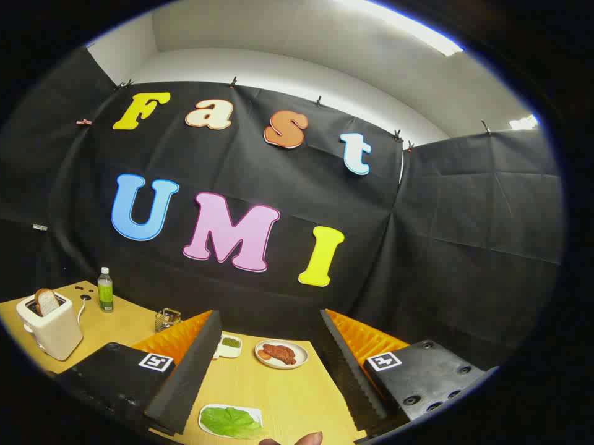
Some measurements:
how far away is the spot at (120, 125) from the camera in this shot It's about 64.0 centimeters away.
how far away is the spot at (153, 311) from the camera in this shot It's about 61.6 centimeters away.
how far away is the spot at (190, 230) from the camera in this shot It's about 73.1 centimeters away.
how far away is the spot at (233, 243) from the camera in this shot It's about 77.5 centimeters away.
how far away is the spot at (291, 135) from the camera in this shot It's about 87.9 centimeters away.
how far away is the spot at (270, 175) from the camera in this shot It's about 83.5 centimeters away.
